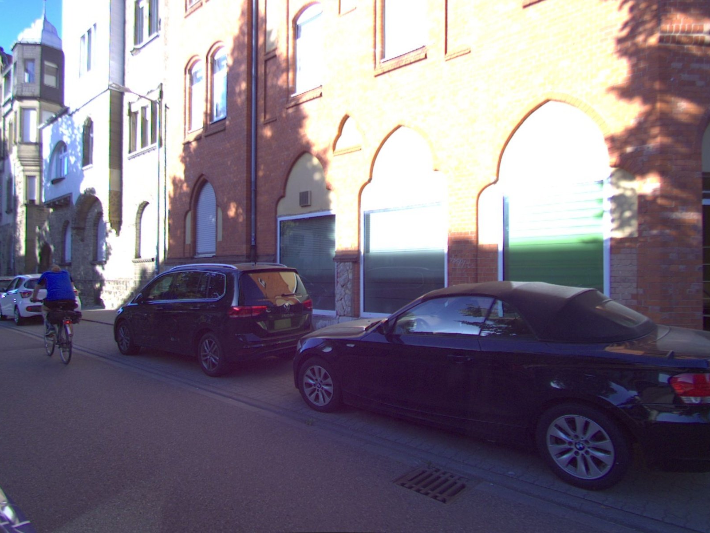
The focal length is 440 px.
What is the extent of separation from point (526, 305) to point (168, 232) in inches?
503

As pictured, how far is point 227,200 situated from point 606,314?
1033 cm

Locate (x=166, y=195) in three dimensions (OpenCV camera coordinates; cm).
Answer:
(-636, -233, 1466)

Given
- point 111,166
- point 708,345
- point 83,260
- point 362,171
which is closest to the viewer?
point 708,345

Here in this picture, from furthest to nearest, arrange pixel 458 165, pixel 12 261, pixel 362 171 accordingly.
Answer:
pixel 12 261 → pixel 362 171 → pixel 458 165

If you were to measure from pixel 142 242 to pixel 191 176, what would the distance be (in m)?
4.58

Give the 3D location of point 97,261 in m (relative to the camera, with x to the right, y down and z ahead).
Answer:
(-11.26, -0.19, 18.89)

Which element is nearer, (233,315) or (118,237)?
(233,315)

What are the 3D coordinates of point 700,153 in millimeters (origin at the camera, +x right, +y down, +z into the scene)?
(4595, -1463, 6112)

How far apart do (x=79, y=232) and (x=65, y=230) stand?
3001mm

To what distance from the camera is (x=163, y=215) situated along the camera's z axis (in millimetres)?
14723

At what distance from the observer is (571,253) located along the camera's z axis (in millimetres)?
24699

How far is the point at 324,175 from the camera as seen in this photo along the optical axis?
10.1 meters

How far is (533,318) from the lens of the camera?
3.48m

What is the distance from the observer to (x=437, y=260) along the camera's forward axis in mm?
31977

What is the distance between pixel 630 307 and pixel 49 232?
26313 mm

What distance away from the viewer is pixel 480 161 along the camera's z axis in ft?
25.2

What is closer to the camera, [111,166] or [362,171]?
[362,171]

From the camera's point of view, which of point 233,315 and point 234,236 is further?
point 234,236

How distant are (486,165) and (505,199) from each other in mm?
666

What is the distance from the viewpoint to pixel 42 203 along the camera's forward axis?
2615 cm

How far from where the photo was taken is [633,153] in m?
6.29

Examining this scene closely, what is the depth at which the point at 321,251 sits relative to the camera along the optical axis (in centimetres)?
4279
